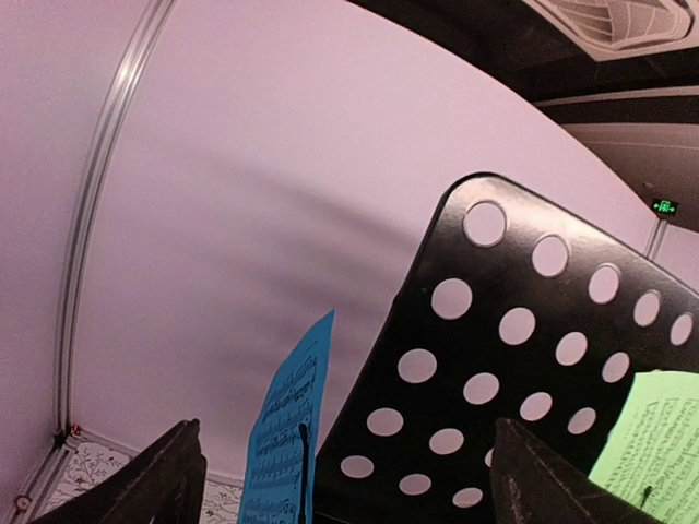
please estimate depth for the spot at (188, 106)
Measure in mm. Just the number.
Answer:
509
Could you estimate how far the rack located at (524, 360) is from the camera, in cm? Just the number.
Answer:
19.1
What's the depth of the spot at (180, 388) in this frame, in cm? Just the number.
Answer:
62.0
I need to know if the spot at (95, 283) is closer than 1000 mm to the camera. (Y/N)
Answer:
Y
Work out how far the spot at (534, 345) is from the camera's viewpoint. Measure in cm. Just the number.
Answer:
18.8
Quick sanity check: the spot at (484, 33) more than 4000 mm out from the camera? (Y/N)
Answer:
N
